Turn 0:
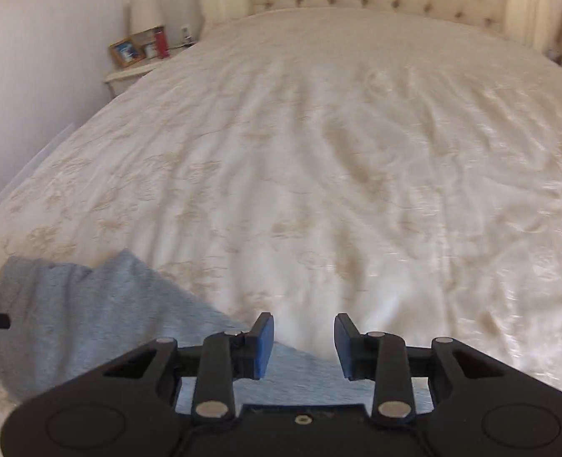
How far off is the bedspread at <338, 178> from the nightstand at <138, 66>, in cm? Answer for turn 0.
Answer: 151.3
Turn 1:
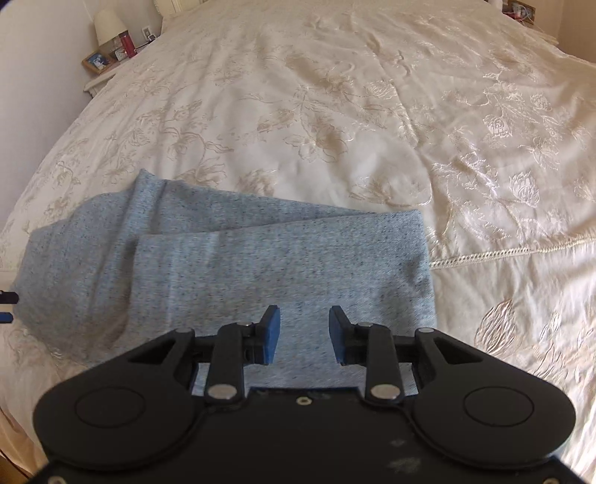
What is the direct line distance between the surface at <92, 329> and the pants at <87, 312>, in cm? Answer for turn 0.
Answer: 2.2
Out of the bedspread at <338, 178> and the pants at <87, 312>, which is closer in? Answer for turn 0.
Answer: pants
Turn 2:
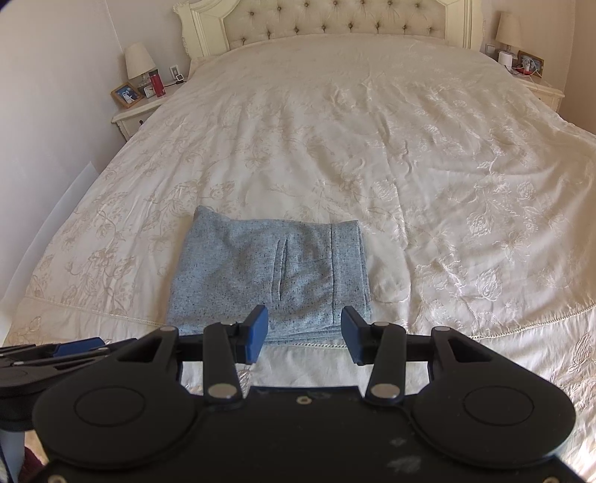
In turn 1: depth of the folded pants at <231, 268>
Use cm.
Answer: 24.5
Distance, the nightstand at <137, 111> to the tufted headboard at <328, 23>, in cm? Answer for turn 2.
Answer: 127.4
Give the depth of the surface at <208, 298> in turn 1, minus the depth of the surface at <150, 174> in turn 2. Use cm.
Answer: -34.6
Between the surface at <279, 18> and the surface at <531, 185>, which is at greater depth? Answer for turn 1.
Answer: surface at <279, 18>
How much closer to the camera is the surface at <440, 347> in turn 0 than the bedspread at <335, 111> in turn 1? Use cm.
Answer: 25.7
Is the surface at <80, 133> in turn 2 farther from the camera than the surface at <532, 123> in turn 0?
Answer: yep
